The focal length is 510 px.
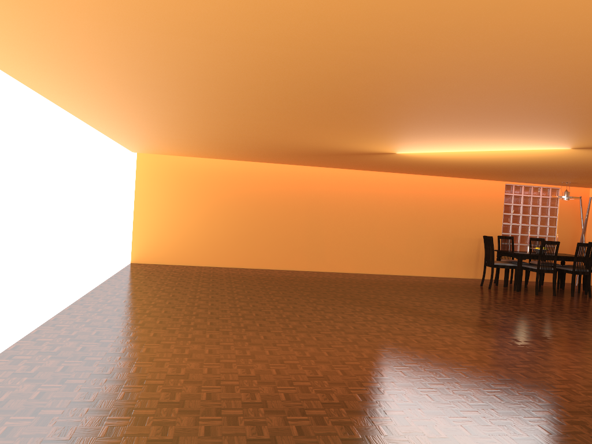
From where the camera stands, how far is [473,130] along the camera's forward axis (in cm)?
395

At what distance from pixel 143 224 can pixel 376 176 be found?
3.92 metres

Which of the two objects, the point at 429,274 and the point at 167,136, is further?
the point at 429,274

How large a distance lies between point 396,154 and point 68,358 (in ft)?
13.0

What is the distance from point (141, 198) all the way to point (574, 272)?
6.69 metres

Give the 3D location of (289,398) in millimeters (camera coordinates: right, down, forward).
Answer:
(-36, 951, 2769)

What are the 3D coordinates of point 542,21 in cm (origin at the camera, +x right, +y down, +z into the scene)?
(84, -69, 176)

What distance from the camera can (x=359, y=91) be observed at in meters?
2.93

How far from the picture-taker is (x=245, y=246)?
27.6 ft

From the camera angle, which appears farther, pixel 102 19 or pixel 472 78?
pixel 472 78

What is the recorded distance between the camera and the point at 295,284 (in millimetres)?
7004

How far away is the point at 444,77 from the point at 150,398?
86.5 inches

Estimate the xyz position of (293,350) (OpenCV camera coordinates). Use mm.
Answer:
(-19, 929, 3701)

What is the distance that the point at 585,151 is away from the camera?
4679 mm

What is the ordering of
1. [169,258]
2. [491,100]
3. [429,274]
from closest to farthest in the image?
[491,100], [169,258], [429,274]

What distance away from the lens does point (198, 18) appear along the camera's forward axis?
1.93m

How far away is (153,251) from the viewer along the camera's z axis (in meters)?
8.19

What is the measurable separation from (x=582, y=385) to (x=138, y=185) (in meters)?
6.69

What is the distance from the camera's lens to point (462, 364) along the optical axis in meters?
3.63

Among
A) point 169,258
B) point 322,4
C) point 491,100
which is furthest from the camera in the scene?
point 169,258

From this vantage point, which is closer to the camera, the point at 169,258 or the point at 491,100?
the point at 491,100

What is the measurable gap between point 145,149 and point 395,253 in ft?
14.6

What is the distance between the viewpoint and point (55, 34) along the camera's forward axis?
88.3 inches
